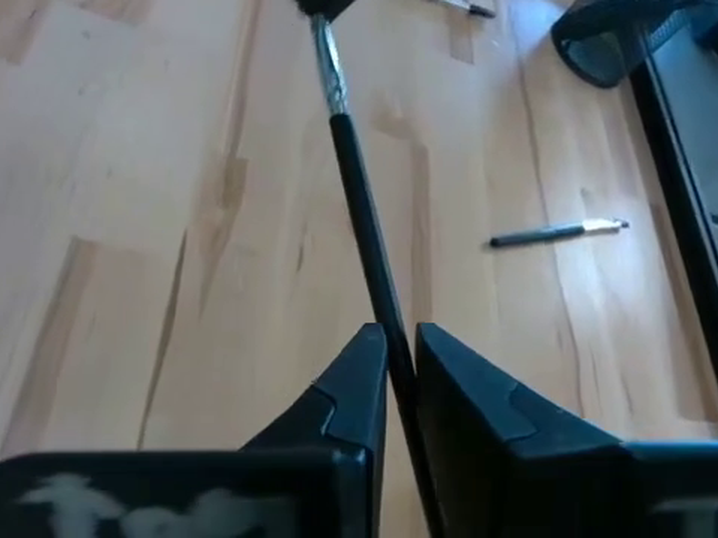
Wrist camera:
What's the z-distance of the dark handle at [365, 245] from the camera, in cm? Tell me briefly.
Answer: The depth of the dark handle at [365, 245] is 11.3 cm.
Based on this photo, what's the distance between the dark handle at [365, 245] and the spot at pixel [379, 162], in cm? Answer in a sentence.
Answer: The estimated distance from the spot at pixel [379, 162] to the dark handle at [365, 245] is 19.1 cm.
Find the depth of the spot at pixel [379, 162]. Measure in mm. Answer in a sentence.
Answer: Looking through the camera, the spot at pixel [379, 162] is about 295 mm away.
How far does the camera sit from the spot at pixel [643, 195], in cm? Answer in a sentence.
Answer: Along the camera's viewing axis, the spot at pixel [643, 195] is 39.6 cm out.
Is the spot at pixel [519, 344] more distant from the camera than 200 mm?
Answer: yes
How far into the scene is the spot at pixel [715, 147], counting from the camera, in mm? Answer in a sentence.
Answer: From the lens, the spot at pixel [715, 147] is about 2310 mm away.
